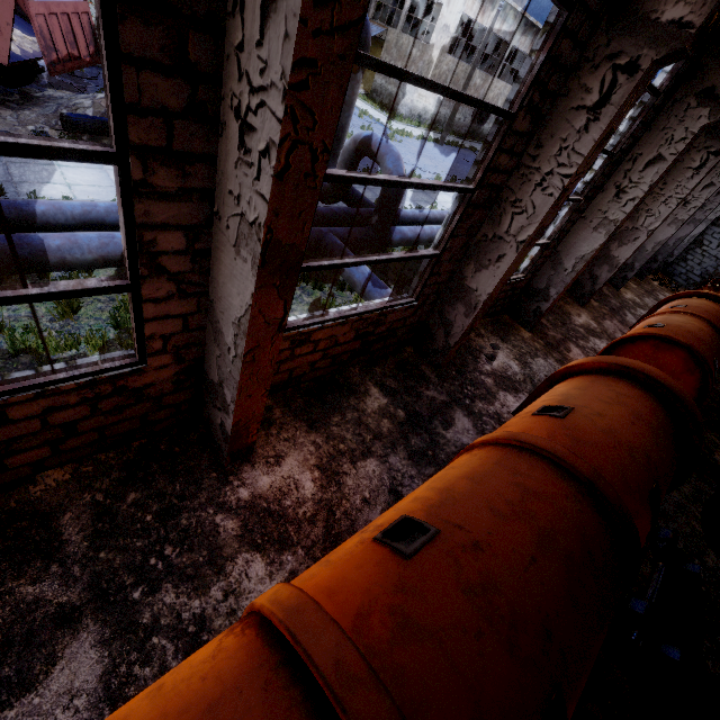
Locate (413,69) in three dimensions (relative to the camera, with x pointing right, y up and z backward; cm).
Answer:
(459, 2500, -3095)

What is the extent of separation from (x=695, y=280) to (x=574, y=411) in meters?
23.7

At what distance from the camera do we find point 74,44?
33.1 ft

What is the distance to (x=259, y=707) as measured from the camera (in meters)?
1.87

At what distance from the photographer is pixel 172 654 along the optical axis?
3.41m

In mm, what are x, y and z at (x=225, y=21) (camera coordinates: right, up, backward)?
(-849, 2135, -2273)

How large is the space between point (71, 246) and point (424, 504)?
20.7 feet

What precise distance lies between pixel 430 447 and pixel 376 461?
1.13 m

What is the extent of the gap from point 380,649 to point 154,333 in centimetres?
329

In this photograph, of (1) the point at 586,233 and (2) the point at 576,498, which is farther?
(1) the point at 586,233

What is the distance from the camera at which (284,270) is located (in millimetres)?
2955

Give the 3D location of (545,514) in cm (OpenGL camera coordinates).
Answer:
(164, -137, -318)

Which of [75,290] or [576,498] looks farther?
[576,498]

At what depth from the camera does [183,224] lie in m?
3.01

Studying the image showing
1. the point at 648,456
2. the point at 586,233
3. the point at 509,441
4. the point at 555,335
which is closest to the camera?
the point at 509,441

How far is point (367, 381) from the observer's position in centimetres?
671

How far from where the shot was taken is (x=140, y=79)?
87.4 inches

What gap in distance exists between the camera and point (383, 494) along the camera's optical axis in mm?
5434

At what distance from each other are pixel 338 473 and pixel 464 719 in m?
3.43

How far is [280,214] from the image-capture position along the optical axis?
2.56 metres

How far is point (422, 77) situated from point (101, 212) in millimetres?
5945

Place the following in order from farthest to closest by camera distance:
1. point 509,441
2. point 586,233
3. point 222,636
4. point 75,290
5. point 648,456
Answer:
point 586,233 → point 648,456 → point 509,441 → point 75,290 → point 222,636

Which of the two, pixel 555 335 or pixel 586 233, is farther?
pixel 555 335
